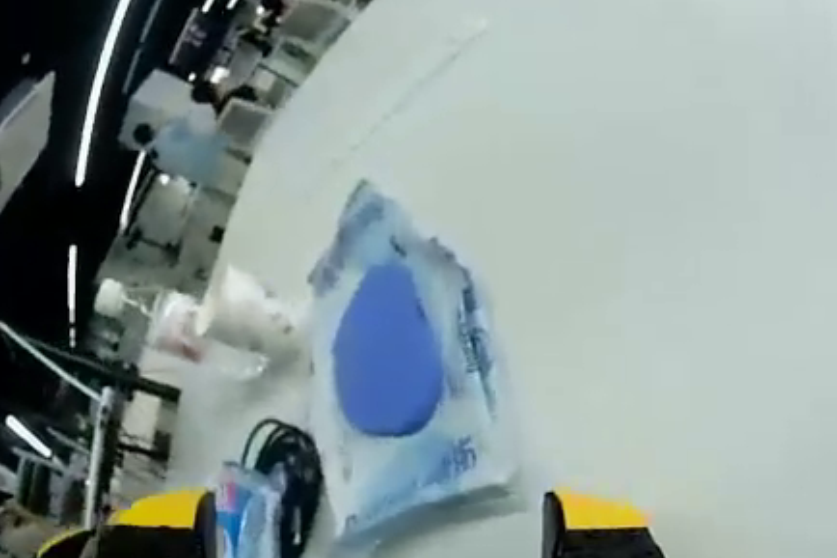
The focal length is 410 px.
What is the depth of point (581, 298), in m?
0.14
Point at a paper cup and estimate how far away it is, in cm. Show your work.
Location: (242, 315)
Opposite edges: (239, 347), (268, 290)
Span in pixels = √((268 - 239)² + (347 - 290)²) = 64 px
Real span ≈ 5.1 cm
Distance = focal length × real span / span in pixels = 410 × 5.1 / 64 = 32.7 cm
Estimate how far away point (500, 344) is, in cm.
17.2
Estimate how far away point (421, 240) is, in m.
0.22
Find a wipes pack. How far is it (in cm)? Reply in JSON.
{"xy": [459, 450], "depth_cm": 14.9}
